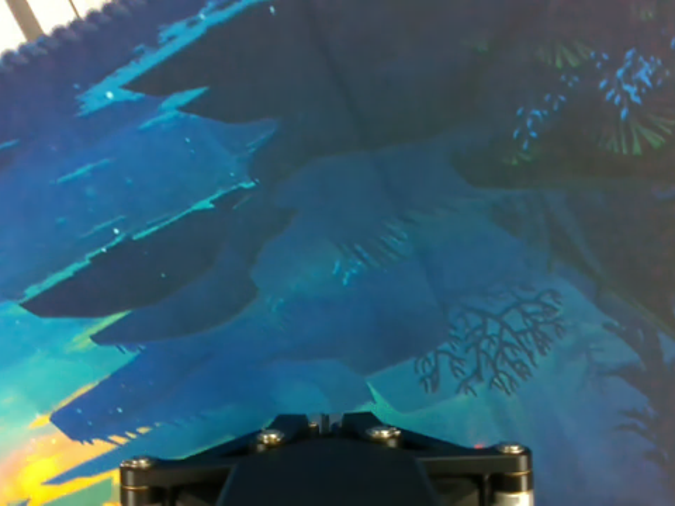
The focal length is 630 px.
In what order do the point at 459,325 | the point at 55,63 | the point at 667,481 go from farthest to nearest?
the point at 667,481
the point at 459,325
the point at 55,63

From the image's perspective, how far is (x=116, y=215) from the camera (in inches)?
11.13

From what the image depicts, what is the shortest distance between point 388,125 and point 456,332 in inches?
4.07

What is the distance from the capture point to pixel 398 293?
301 mm

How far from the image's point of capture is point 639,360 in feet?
1.048

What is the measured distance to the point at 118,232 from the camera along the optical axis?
284mm

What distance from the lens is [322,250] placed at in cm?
29.5

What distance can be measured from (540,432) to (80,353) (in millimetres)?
224

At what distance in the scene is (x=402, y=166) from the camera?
295mm

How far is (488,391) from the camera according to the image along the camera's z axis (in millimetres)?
312

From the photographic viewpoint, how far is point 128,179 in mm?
282

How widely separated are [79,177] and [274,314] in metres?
0.106

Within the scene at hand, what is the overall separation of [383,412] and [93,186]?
0.558 ft

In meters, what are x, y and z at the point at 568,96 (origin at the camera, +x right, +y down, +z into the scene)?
(0.108, -0.073, 0.301)

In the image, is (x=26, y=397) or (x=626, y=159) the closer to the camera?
(x=26, y=397)

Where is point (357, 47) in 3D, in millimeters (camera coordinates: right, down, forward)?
(9, -93, 288)

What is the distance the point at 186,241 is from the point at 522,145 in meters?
0.162

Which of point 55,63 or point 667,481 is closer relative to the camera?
point 55,63

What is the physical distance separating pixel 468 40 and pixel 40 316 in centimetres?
23.1

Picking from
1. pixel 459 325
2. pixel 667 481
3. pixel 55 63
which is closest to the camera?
pixel 55 63

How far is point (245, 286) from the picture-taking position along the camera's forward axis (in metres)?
0.293

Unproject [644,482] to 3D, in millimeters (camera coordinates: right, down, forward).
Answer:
(158, 118, 327)

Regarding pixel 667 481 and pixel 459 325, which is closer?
pixel 459 325
